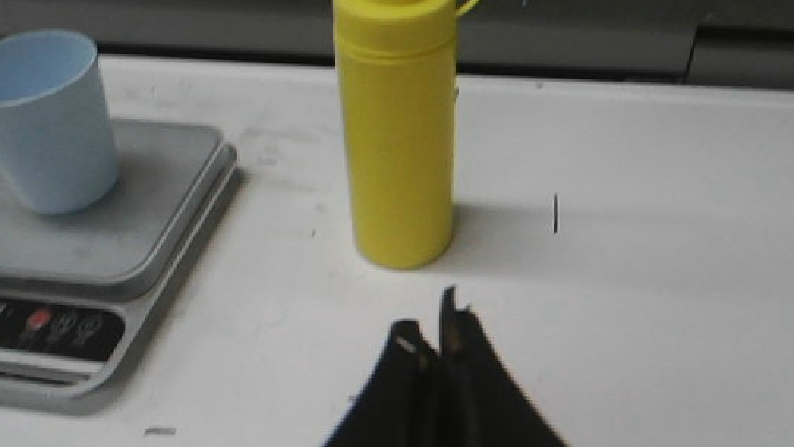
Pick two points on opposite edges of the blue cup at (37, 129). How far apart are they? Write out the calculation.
True size ≈ 10.5 cm
Edge pixels: (19, 34), (53, 212)
Apparent size = √((53 − 19)² + (212 − 34)²) = 181 px
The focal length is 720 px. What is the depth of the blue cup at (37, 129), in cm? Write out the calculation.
Depth = focal length × true size / apparent size = 720 × 10.5 / 181 = 41.8 cm
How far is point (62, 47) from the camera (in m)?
0.423
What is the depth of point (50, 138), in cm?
38.6
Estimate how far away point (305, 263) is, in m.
0.442
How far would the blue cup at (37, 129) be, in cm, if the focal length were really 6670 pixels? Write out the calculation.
Depth = focal length × true size / apparent size = 6670 × 10.5 / 181 = 386.9 cm
